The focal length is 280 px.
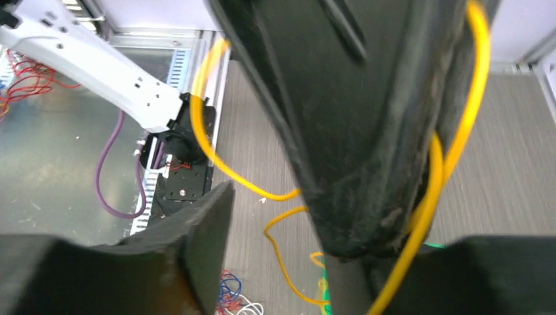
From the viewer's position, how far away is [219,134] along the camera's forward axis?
0.57 m

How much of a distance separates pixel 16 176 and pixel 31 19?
39.4cm

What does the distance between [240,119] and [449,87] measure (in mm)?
554

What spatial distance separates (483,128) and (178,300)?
692mm

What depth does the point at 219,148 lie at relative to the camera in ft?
1.84

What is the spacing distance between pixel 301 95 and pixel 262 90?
0.01 meters

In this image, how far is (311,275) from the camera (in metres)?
0.47

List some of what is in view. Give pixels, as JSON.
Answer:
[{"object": "yellow cable", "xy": [429, 197]}]

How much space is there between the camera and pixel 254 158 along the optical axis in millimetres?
553

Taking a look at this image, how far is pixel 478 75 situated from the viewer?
0.05 m

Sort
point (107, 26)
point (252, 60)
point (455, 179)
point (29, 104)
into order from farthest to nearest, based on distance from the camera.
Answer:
point (107, 26), point (29, 104), point (455, 179), point (252, 60)

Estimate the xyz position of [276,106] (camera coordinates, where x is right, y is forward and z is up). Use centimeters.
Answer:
(-0.1, 6.2, 1.1)

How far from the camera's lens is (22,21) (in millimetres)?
273

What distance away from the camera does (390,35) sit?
0.05 m

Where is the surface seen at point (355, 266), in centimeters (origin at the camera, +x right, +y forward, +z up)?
(2.0, 7.3, -2.8)

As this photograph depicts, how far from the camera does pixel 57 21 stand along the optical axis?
11.60 inches

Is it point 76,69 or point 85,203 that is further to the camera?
point 85,203

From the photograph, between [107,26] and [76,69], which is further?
[107,26]
